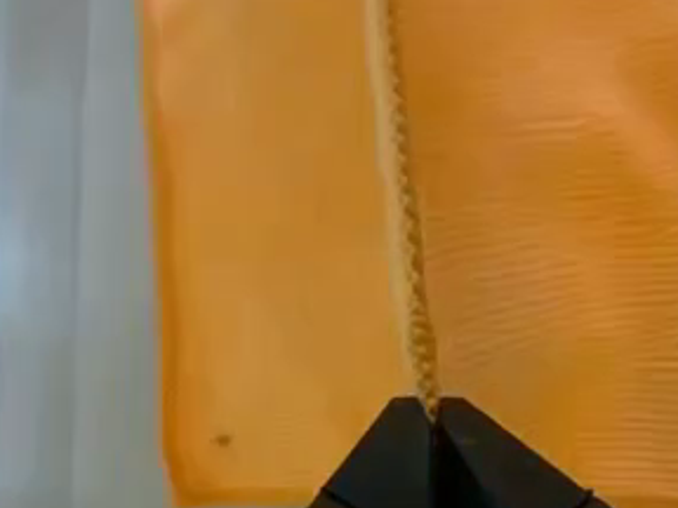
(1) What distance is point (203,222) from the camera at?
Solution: 8.8 inches
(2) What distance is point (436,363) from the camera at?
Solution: 7.0 inches
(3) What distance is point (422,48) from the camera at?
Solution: 7.4 inches
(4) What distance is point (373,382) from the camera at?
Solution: 7.4 inches
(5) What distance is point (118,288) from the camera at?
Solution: 9.8 inches
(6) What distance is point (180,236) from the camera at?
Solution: 9.0 inches
